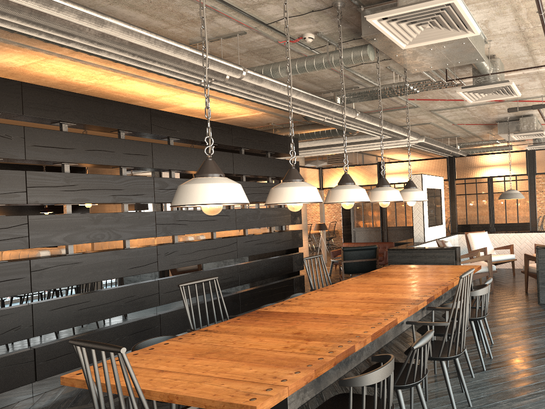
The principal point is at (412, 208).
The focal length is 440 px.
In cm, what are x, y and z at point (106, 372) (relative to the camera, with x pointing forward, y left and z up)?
(173, 119, -64)

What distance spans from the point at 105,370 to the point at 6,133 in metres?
3.24

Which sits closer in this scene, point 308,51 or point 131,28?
point 131,28

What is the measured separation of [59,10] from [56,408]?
3.08 m

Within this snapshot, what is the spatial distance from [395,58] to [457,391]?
2.93 m

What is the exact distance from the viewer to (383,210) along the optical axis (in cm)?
1198

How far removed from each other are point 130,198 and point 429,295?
3441 mm

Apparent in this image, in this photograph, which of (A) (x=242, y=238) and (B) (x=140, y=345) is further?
(A) (x=242, y=238)

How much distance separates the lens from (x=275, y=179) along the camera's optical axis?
752 centimetres

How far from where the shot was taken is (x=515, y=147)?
43.1 ft

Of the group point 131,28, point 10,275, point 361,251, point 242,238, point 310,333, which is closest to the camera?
point 310,333

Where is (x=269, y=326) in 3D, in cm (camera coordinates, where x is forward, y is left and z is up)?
(280, 90, -74)

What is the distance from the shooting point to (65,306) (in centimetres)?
409

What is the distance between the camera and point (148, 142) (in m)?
4.93

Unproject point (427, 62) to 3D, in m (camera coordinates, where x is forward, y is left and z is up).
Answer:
(4.18, -0.13, 1.39)

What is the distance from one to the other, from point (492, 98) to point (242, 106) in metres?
3.74

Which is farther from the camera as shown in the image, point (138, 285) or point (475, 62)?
point (138, 285)

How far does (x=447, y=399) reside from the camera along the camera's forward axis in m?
3.43

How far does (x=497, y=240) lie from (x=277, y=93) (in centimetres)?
674

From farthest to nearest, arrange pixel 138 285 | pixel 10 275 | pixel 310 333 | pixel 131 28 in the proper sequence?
pixel 138 285, pixel 10 275, pixel 131 28, pixel 310 333

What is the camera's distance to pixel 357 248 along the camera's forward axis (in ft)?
27.9

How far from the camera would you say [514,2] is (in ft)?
11.6

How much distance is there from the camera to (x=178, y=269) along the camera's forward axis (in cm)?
528
